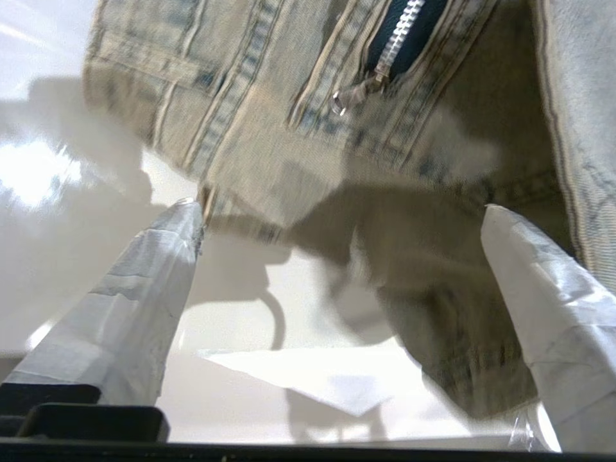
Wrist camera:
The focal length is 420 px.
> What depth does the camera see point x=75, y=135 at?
The camera is 9.0 in from point x=75, y=135.
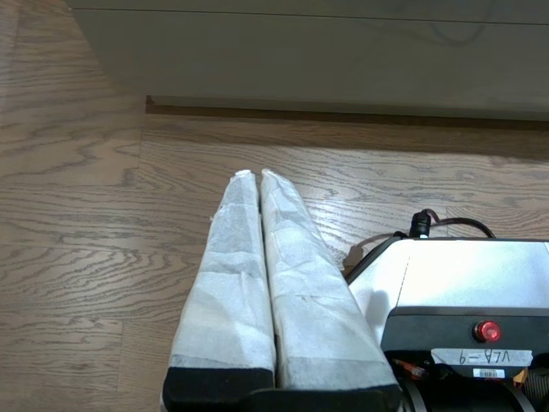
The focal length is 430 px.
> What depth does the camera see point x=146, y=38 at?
The camera is 24.1 in from point x=146, y=38.
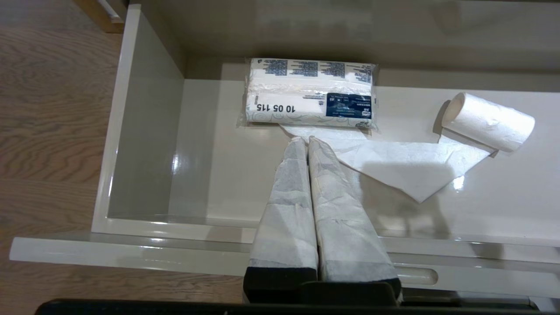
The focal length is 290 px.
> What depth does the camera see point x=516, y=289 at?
The camera is 8.6 in from point x=516, y=289.
